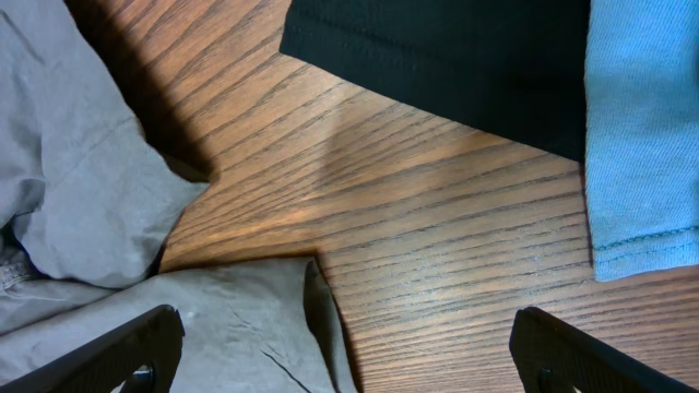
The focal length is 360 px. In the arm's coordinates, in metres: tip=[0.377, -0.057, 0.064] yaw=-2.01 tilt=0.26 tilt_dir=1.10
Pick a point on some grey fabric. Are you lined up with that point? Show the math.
Grey fabric: at (248, 305)
Going straight down, the gripper lands at: (388, 210)
Gap right in the picture ≈ -0.074 m
Gap up in the picture ≈ -0.066 m
Picture right, in the arm's axes = (cos(yaw), sin(yaw)) = (cos(-2.01), sin(-2.01)) = (-0.425, -0.905)
Picture up, in the arm's axes = (-sin(yaw), cos(yaw)) = (0.905, -0.425)
Move = gap right × picture right + gap up × picture up = -0.074 × (-0.425, -0.905) + (-0.066) × (0.905, -0.425) = (-0.028, 0.095) m
New position = tip + move = (0.377, -0.057) + (-0.028, 0.095) = (0.349, 0.038) m
Distance to move = √((-0.028)² + 0.095²) = 0.099 m
Lined up (within 0.02 m)? 0.099 ≥ 0.02, so no
